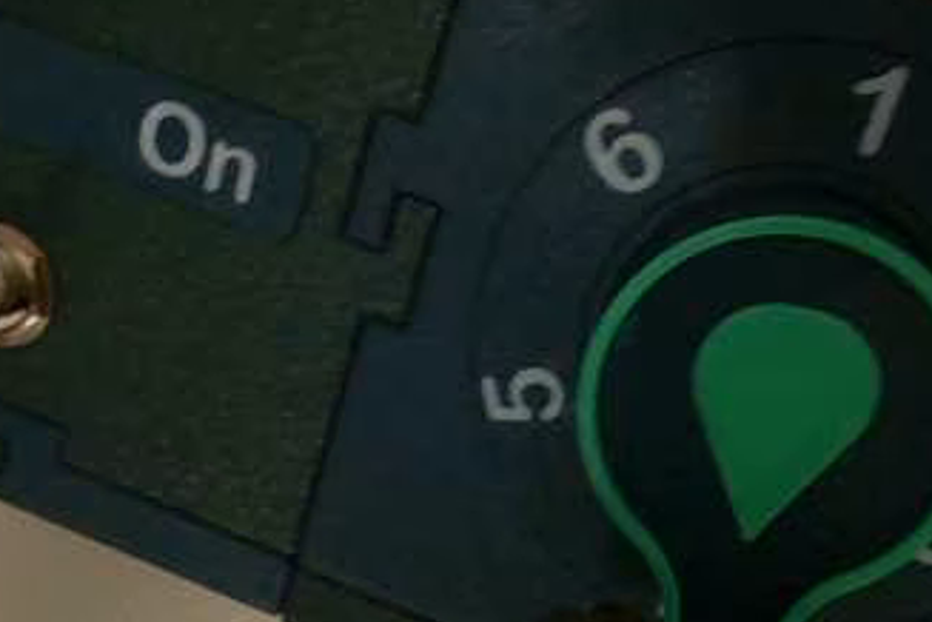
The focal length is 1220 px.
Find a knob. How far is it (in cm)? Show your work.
Position in the image: (785, 420)
Edge pixels: (651, 262), (901, 570)
Apparent size = √((901 − 651)² + (570 − 262)²) = 397 px
True size ≈ 4.1 cm
Distance from the camera = focal length × true size ÷ apparent size = 1220 × 4.1 ÷ 397 = 12.6 cm
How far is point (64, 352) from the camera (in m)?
0.164
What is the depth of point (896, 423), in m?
0.122
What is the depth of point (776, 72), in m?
0.133
